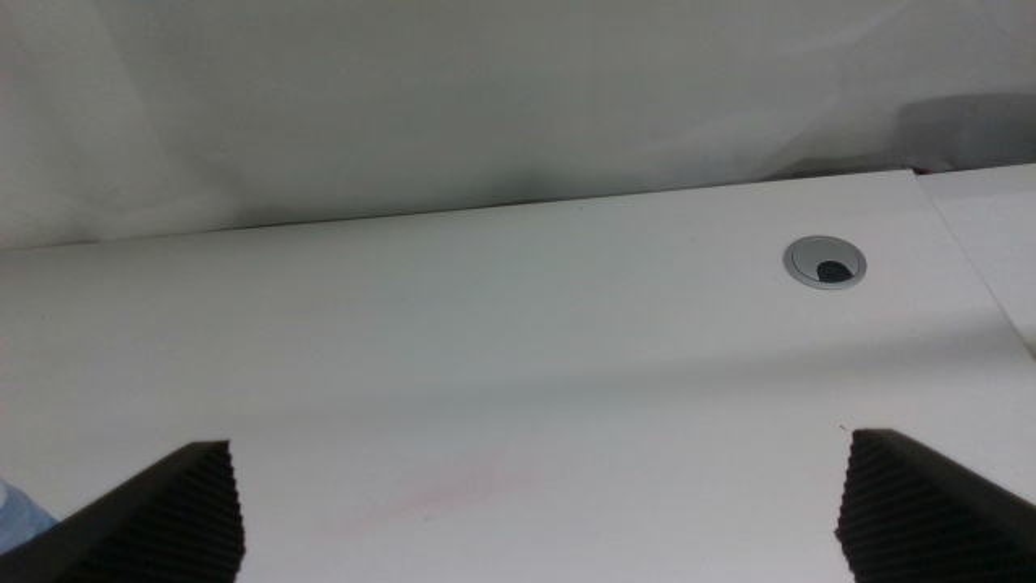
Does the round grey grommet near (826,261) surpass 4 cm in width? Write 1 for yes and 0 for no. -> 1
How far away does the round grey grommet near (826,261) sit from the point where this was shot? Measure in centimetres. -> The camera sees the round grey grommet near (826,261) at a depth of 52.2 cm.
